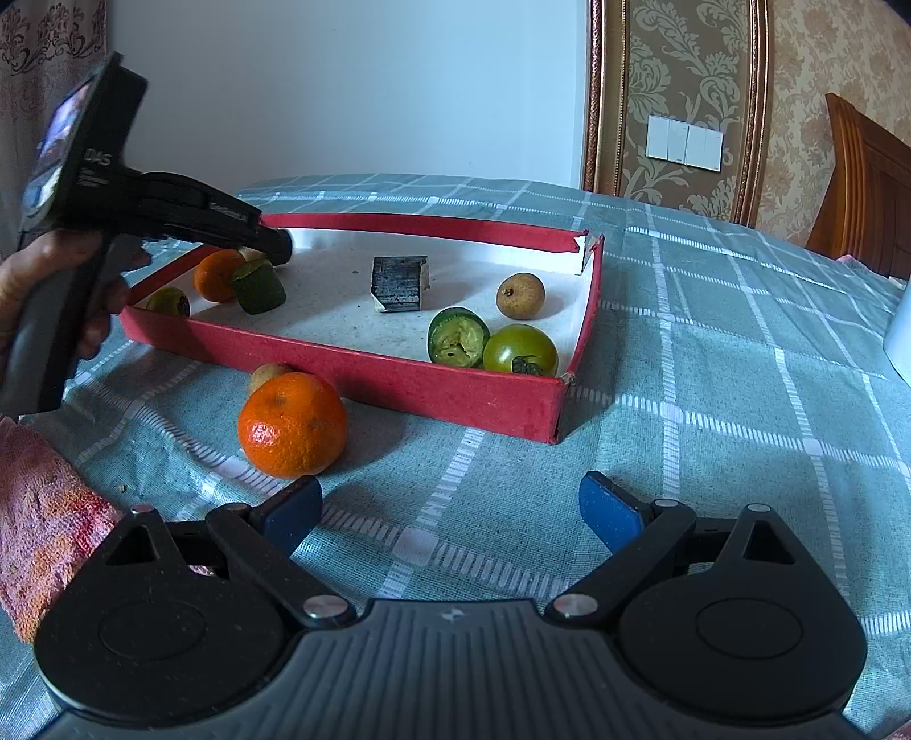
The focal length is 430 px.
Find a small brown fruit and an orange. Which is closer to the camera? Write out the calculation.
Small brown fruit: pixel (520, 296), depth ≈ 24.5 cm
Orange: pixel (292, 422), depth ≈ 14.9 cm
Comparison: 14.9 < 24.5
Answer: orange
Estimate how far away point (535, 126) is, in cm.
77.4
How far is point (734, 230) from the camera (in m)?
0.47
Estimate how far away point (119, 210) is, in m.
0.16
